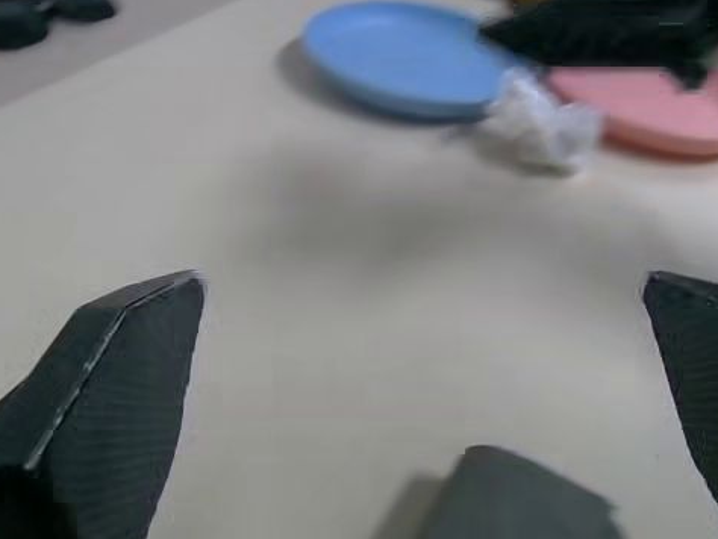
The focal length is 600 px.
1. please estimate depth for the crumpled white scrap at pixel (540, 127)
The camera sees the crumpled white scrap at pixel (540, 127) at a depth of 38.9 centimeters.
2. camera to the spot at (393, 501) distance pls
The estimated depth of the spot at (393, 501) from the camera is 22.1 centimeters.
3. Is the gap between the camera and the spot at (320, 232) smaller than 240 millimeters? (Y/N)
N
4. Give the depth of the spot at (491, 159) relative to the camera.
Relative to the camera, the spot at (491, 159) sits at a depth of 40.8 centimeters.
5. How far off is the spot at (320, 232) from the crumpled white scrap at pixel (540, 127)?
The 3D distance between the crumpled white scrap at pixel (540, 127) and the spot at (320, 232) comes to 16.9 centimeters.
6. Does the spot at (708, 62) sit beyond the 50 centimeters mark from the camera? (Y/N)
N
